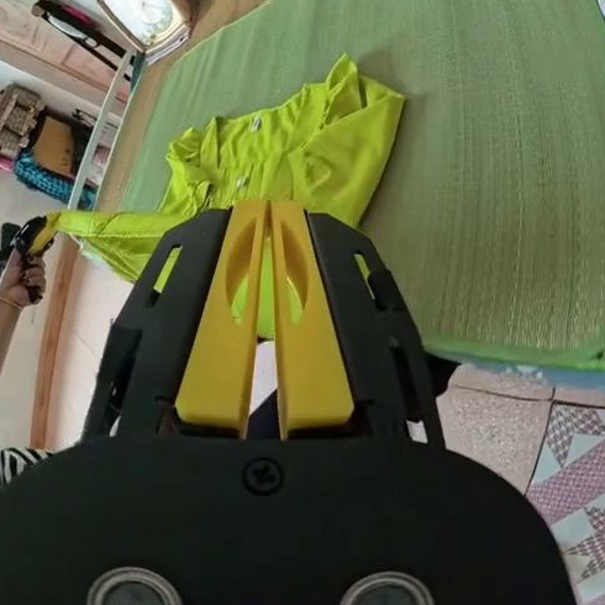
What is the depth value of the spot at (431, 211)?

14.6 inches

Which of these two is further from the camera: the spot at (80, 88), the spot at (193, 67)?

The spot at (80, 88)

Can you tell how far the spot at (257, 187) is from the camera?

22.0 inches

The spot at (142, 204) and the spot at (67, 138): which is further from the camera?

The spot at (67, 138)

